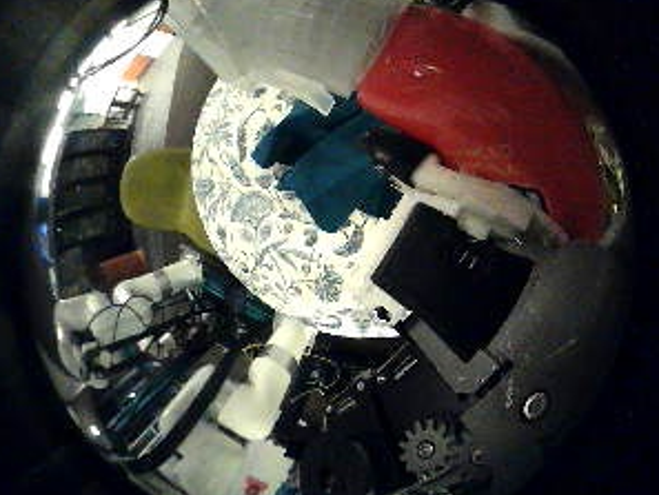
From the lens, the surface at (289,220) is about 35.2cm away.
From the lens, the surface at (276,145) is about 23.8cm away.
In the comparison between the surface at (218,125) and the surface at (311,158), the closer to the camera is the surface at (311,158).
